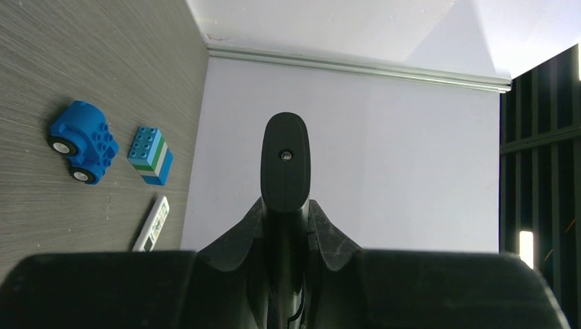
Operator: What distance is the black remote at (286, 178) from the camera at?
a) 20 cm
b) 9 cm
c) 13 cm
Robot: b
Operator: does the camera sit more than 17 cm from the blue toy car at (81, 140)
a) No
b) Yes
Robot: b
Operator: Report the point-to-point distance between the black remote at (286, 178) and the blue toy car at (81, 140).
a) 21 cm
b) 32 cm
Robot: b
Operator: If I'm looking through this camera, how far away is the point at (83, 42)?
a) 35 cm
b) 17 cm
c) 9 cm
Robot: a
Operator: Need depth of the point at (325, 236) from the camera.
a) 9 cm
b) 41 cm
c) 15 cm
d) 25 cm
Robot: a
